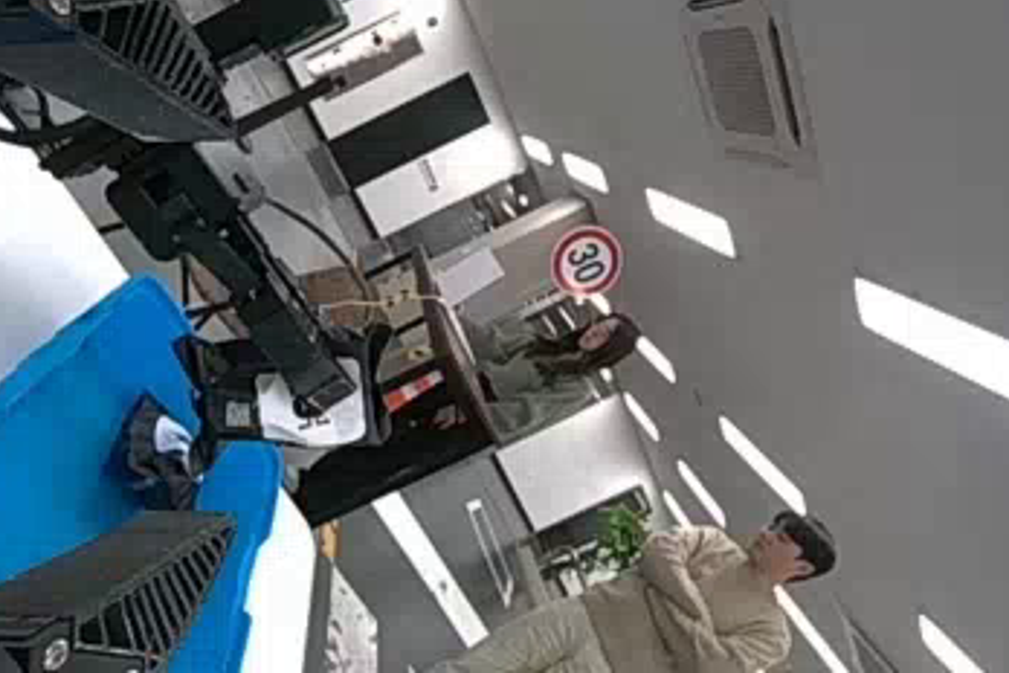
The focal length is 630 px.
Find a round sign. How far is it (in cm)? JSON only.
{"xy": [587, 259], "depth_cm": 397.8}
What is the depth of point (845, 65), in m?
2.373
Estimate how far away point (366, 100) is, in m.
6.663
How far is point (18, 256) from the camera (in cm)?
51.5
